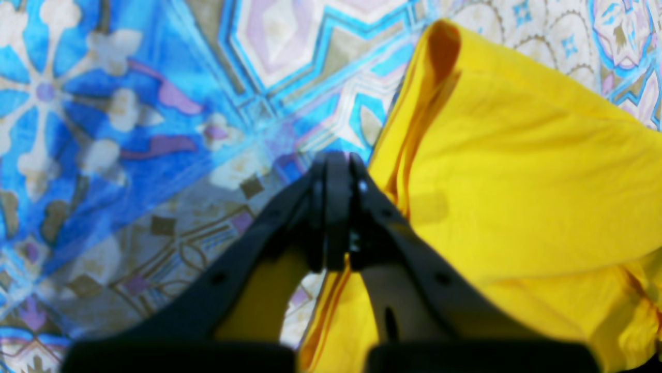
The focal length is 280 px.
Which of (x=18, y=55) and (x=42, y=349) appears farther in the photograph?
(x=42, y=349)

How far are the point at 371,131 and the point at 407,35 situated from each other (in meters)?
0.040

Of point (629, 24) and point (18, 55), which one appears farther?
point (629, 24)

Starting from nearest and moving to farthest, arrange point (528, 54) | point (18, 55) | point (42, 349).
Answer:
point (18, 55) < point (42, 349) < point (528, 54)

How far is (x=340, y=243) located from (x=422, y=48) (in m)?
0.086

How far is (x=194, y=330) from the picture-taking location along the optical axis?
0.052 metres

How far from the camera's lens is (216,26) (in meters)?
0.085

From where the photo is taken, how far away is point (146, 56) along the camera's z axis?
8.1cm

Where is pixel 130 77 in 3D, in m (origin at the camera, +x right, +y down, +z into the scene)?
(-0.060, -0.033, 0.081)

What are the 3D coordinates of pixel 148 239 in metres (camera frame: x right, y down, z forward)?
(-0.066, 0.017, 0.097)

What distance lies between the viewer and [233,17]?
3.37 inches

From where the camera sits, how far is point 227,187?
0.330 feet

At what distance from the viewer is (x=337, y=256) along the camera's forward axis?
0.316ft

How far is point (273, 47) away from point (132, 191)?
2.61 inches

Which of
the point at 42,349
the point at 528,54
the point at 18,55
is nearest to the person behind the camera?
the point at 18,55

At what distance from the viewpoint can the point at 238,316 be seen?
0.196 ft

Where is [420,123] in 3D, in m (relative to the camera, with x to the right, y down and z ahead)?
(0.036, -0.028, 0.121)

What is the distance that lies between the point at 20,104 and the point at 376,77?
0.367 ft

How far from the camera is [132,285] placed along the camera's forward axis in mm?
101

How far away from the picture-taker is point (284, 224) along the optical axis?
0.271 ft

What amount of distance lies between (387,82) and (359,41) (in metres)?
0.019

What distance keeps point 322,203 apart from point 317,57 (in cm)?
5.2
